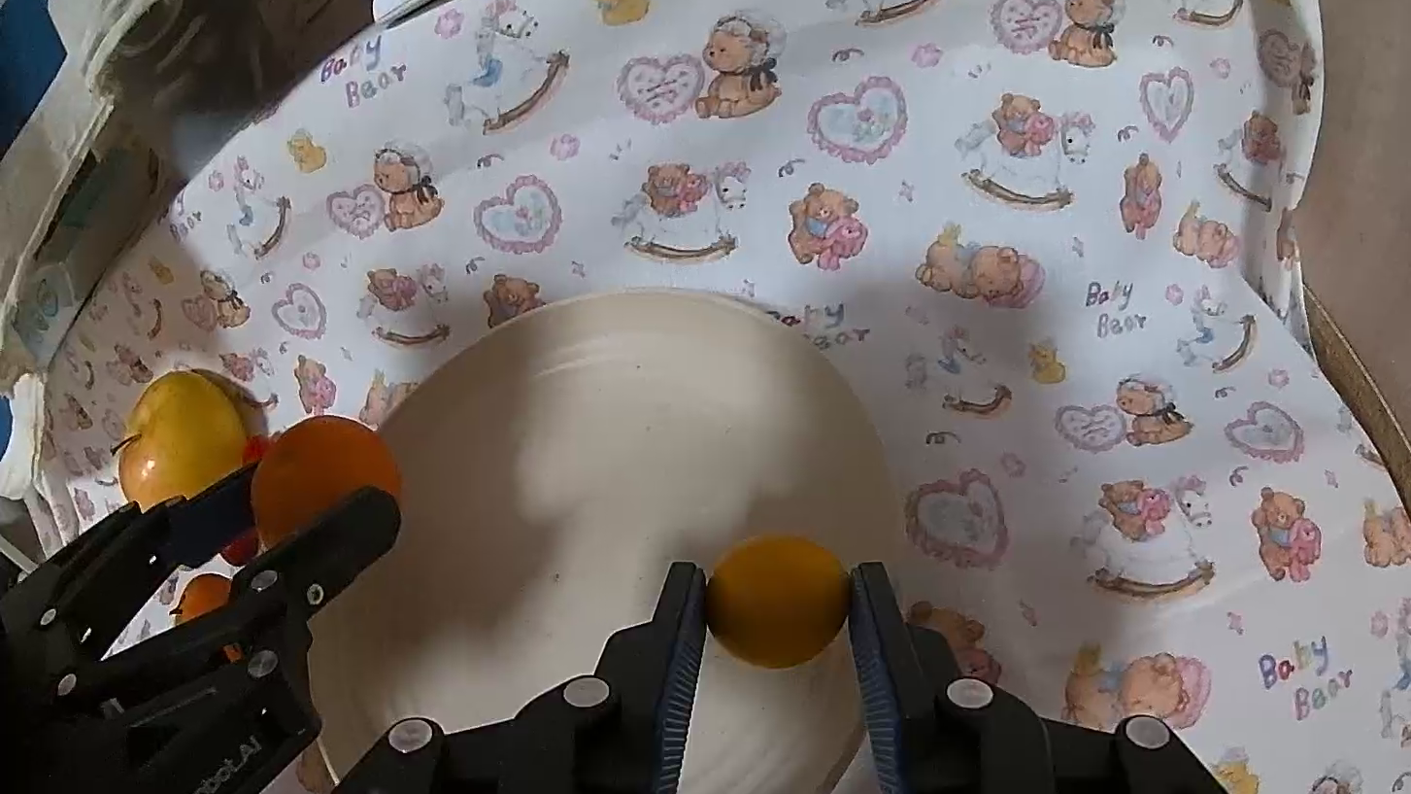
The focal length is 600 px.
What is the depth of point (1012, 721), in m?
0.068
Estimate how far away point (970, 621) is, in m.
0.140
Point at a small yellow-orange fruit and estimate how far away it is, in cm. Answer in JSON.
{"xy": [778, 599], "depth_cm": 11.2}
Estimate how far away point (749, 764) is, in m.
0.128
